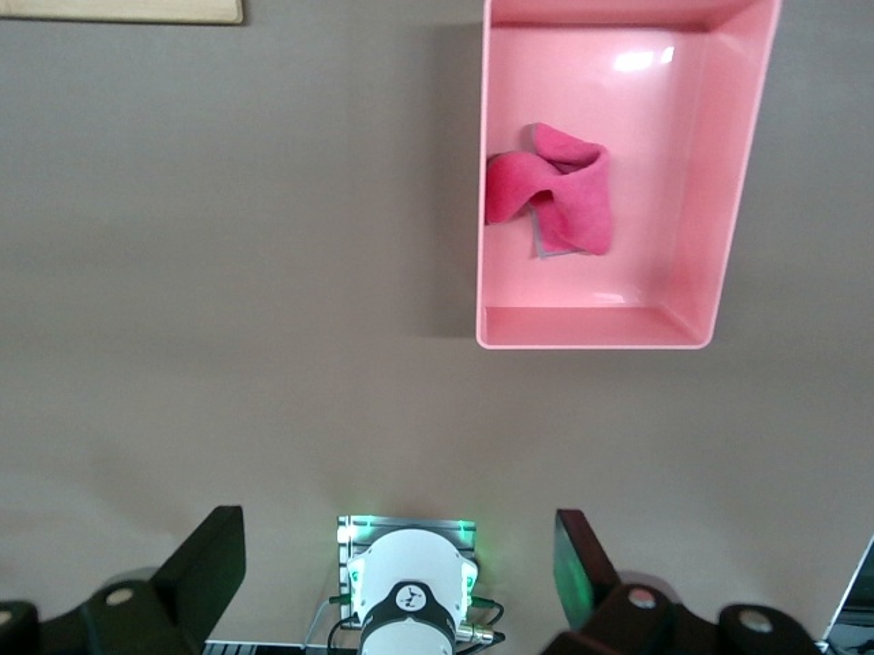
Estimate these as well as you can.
[INFO] the crimson-pink cloth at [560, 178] horizontal offset from tool tip: 12.4 cm right
[INFO] tool-frame up/down offset to the crimson-pink cloth: 16.1 cm up
[INFO] the crimson-pink cloth distance along gripper axis: 34.0 cm
